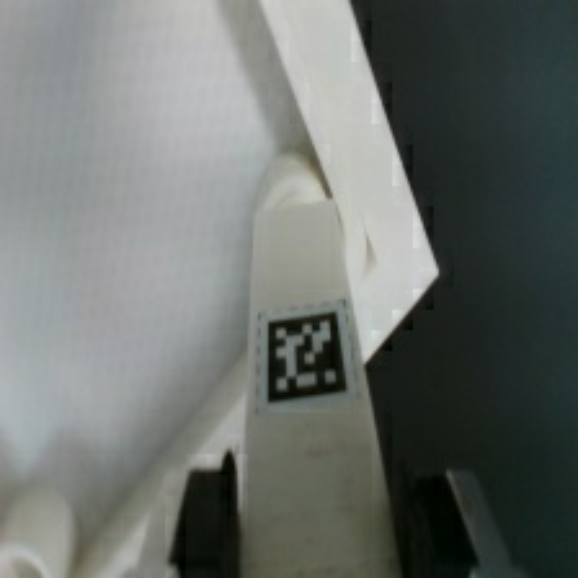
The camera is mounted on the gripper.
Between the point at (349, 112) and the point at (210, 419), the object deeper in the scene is the point at (210, 419).
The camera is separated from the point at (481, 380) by 22.9cm.
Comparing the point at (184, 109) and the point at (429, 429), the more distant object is the point at (429, 429).
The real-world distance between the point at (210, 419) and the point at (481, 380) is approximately 14.9cm.
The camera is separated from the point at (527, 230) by 21.3cm.
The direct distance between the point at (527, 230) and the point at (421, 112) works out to 7.0cm.
